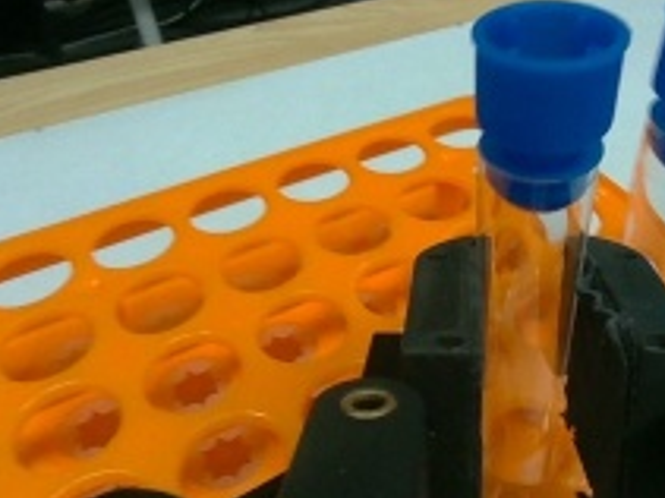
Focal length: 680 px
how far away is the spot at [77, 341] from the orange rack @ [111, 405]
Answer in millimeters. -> 22 mm.
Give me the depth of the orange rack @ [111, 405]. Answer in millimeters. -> 135 mm.
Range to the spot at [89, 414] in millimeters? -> 135 mm.
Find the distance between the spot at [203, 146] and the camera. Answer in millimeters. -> 286 mm.
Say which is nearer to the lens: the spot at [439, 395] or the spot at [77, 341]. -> The spot at [439, 395].
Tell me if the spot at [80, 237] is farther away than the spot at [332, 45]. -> No.
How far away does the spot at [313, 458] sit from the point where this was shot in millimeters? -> 64 mm.
